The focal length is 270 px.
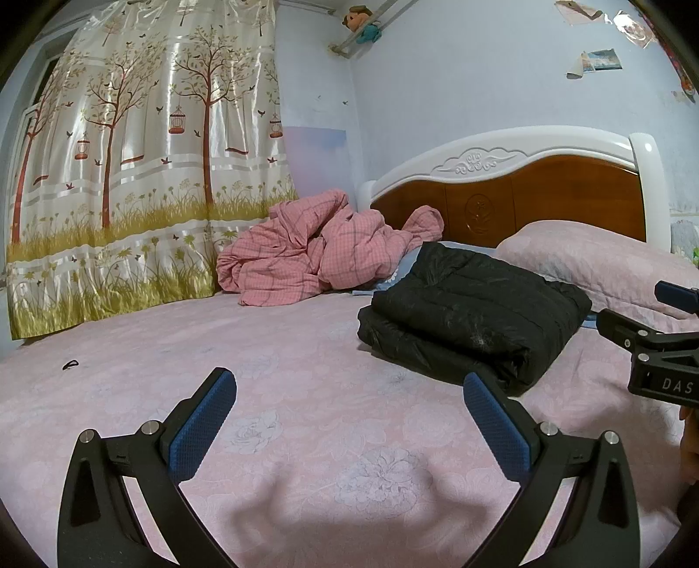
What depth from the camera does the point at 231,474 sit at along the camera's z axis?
0.621ft

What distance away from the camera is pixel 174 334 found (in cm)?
60.2

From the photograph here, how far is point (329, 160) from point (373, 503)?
1.524 metres

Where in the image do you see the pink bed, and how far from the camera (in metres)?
[306,393], 0.329 metres

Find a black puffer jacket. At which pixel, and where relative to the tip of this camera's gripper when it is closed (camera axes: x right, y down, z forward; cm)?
(472, 319), offset (14.7, -0.2, 16.0)

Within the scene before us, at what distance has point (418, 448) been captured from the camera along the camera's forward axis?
8.26 inches

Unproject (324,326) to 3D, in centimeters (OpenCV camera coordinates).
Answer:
(-5.0, 7.6, 58.4)

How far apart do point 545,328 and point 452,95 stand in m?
1.142

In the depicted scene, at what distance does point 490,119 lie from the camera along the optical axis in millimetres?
793

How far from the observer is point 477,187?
89.7 centimetres

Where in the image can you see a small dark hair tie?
[70,364]

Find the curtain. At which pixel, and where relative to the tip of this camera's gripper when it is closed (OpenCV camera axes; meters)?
(131, 175), offset (-0.927, -0.532, 0.659)

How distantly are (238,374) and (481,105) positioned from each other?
48.03 inches

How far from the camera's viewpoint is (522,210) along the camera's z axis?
2.504 feet

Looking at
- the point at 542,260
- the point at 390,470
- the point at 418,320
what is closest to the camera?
the point at 390,470

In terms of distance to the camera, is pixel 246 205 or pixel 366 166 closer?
pixel 246 205

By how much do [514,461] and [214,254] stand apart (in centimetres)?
119.3

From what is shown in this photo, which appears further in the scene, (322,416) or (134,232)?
(134,232)

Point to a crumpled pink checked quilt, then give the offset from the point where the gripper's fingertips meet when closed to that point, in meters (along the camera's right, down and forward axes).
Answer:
[315, 254], offset (-0.110, -0.161, 0.772)

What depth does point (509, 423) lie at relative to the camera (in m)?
0.067

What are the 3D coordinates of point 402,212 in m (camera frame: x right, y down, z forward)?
(0.267, -0.383, 1.247)

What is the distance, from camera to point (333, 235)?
0.861 m
